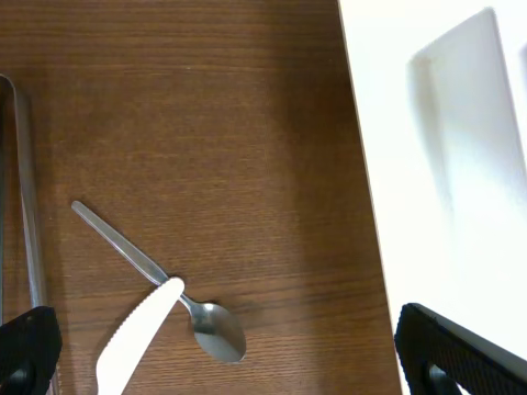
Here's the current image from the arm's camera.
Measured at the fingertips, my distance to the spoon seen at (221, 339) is 12.4 cm.
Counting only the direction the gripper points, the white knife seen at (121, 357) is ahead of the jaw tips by 8.1 cm.
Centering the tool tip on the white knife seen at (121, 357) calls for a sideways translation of 6.6 cm to the left.
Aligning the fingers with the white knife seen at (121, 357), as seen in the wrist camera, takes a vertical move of 11.0 cm down.
